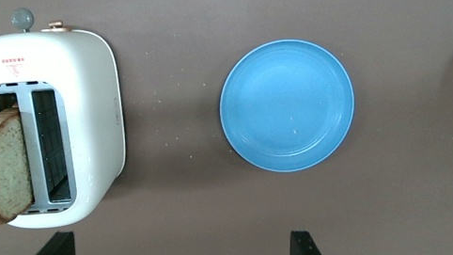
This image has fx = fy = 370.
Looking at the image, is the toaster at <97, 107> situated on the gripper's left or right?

Left.

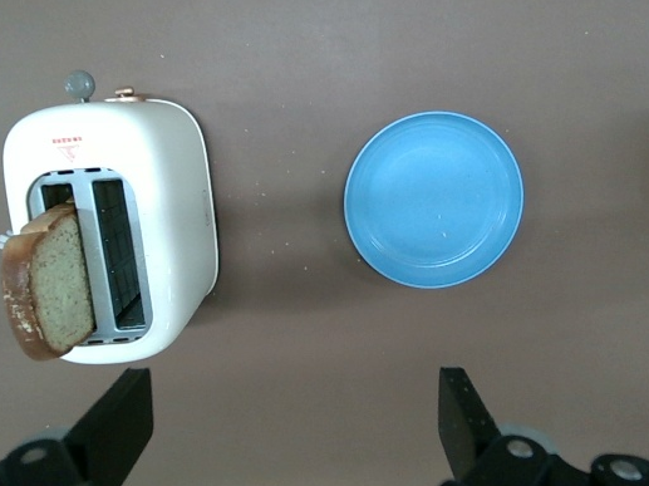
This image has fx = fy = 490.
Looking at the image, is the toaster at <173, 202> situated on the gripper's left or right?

Left.

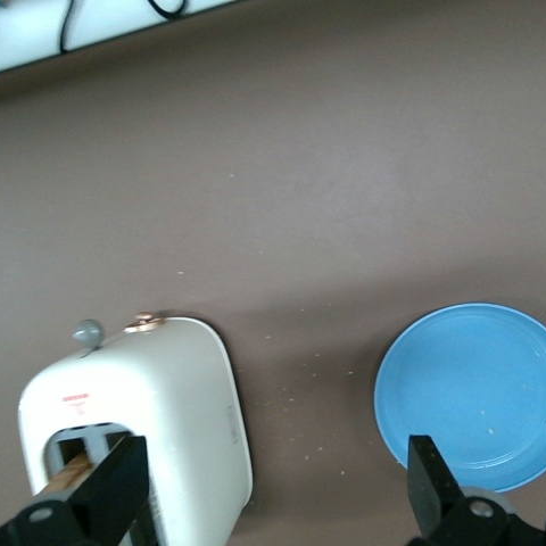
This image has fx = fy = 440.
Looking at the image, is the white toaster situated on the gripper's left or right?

Left.

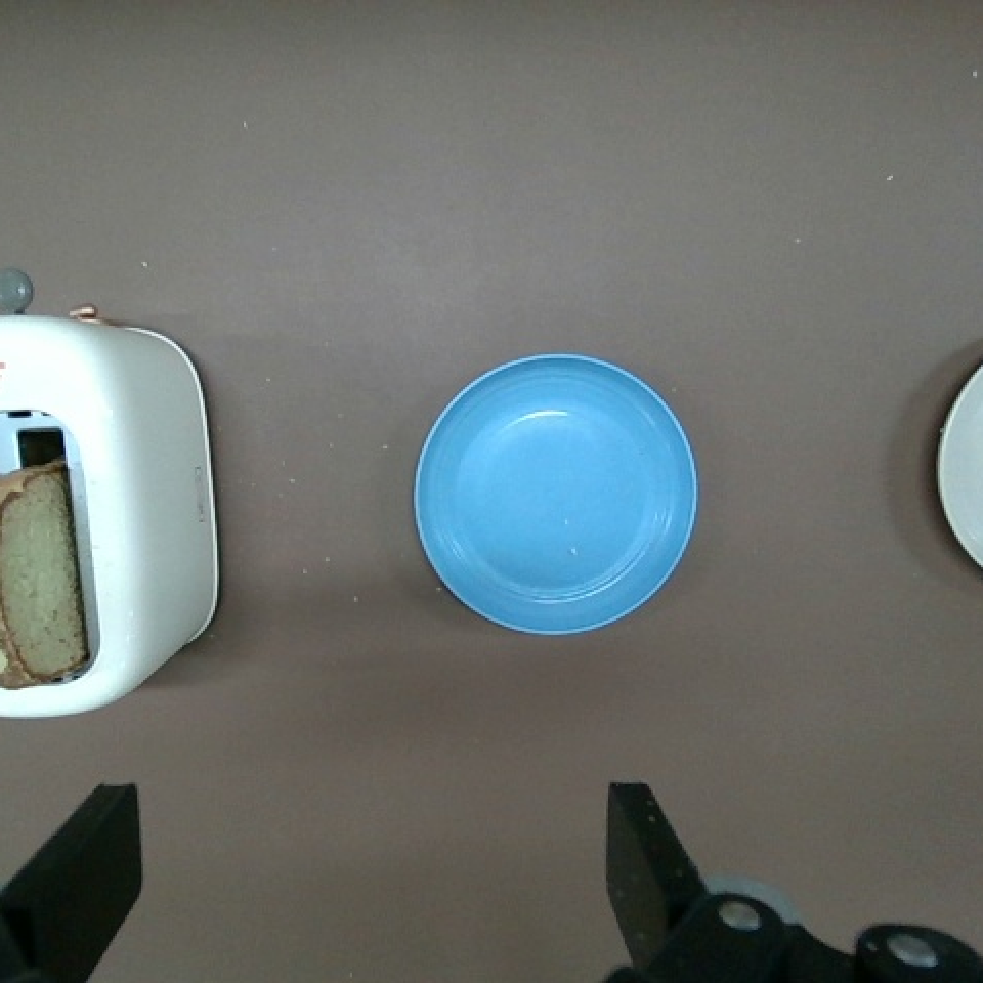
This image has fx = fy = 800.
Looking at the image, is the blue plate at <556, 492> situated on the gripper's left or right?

Right.

